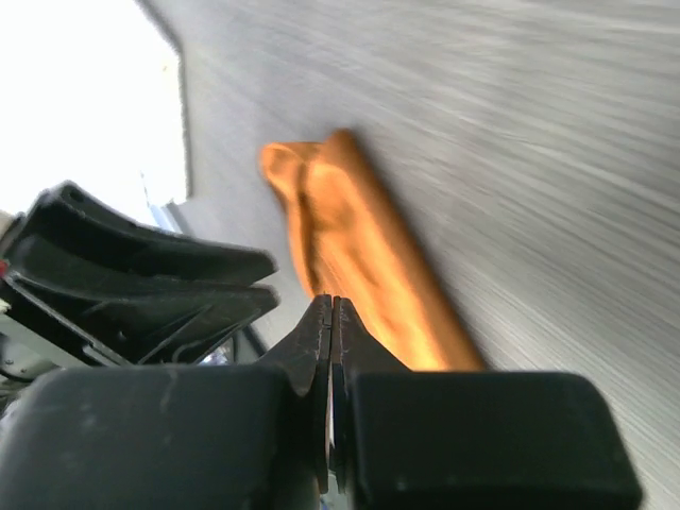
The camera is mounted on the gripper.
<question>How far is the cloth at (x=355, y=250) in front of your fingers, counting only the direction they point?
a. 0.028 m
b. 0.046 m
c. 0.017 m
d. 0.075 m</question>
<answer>b. 0.046 m</answer>
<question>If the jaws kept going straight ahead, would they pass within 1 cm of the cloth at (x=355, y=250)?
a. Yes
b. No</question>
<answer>b. No</answer>
